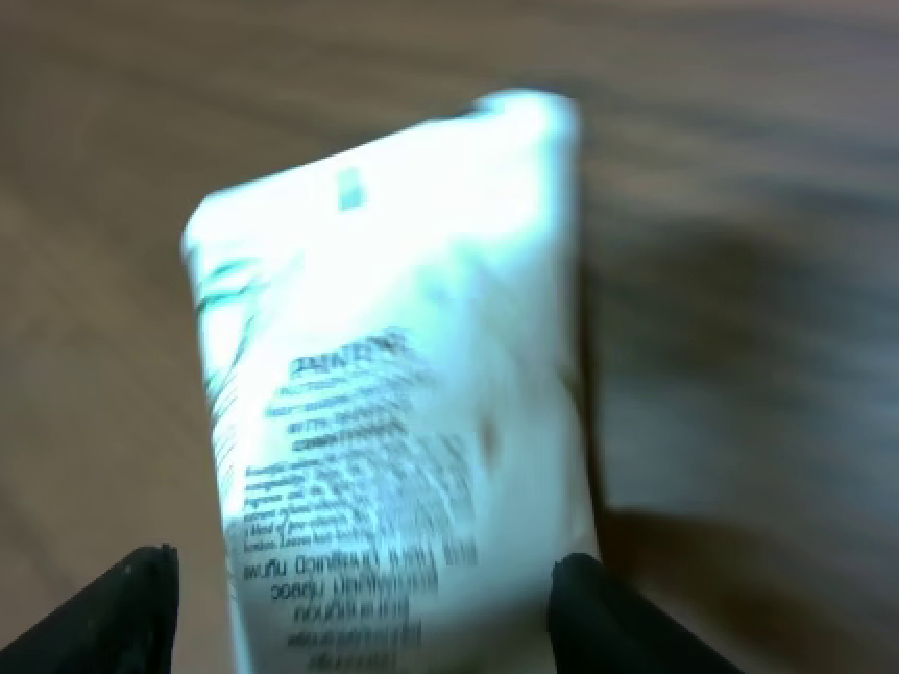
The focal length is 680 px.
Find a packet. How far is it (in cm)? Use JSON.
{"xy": [382, 259], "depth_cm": 11.3}
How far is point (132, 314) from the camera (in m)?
0.171
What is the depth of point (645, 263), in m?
0.116
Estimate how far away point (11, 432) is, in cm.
19.0
